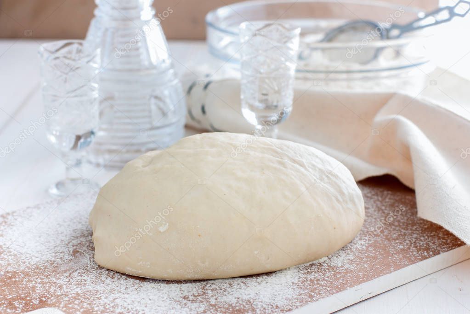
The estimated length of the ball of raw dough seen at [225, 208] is 0.19 m.
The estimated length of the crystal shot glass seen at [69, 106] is 0.12 m.
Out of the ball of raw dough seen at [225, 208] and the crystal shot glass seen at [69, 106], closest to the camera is the ball of raw dough.
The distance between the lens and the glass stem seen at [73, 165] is 0.72 m.
